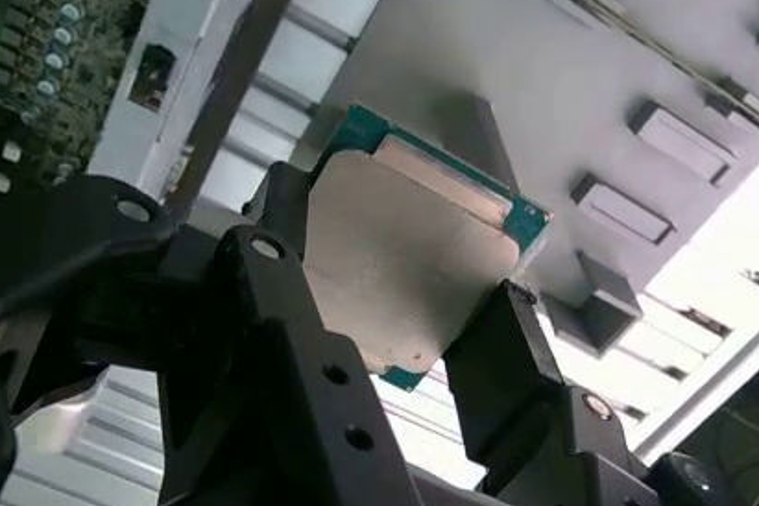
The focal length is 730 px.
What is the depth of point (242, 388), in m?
0.091
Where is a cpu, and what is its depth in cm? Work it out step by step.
Position in the image: (412, 250)
Endpoints: (308, 195), (479, 301)
Size in the image = √((479 - 308)² + (301 - 195)²) = 201 px
Physical size ≈ 4.1 cm
Distance = focal length · physical size / size in the image = 730 · 4.1 / 201 = 14.9 cm
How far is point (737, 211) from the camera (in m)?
0.411
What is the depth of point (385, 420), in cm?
8.3
